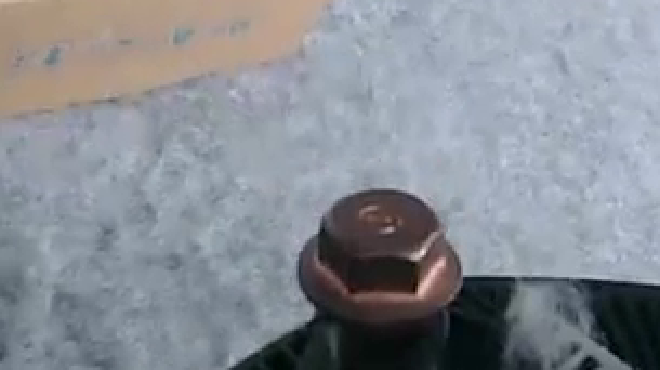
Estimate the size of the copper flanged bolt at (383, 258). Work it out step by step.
Physical size ≈ 2.0 cm
Endpoints: (299, 258), (457, 258)
Size in pixels = 457 - 299 = 158 px
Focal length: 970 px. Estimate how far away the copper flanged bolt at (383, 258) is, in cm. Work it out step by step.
Distance from the camera = focal length * physical size / size in pixels = 970 * 2.0 / 158 = 12.3 cm
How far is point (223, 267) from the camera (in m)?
0.283
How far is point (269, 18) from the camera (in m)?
0.323
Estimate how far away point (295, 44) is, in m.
0.350
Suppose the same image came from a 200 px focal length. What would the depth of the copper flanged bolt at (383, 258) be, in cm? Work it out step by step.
Distance from the camera = focal length * physical size / size in pixels = 200 * 2.0 / 158 = 2.5 cm
